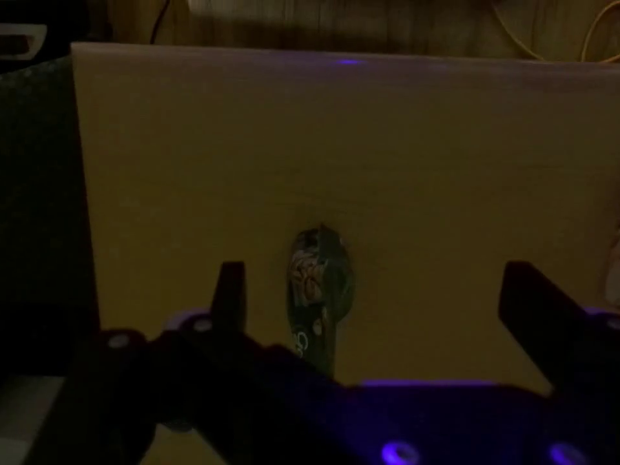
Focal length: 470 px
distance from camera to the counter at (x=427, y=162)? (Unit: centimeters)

46.9 centimeters

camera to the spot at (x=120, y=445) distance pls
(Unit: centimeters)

8.2 centimeters

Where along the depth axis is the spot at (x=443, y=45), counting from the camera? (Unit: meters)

1.158 meters

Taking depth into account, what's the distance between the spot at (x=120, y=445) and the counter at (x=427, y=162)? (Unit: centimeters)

42.8 centimeters

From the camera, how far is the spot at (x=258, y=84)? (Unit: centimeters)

44.5 centimeters

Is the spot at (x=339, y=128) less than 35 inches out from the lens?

Yep

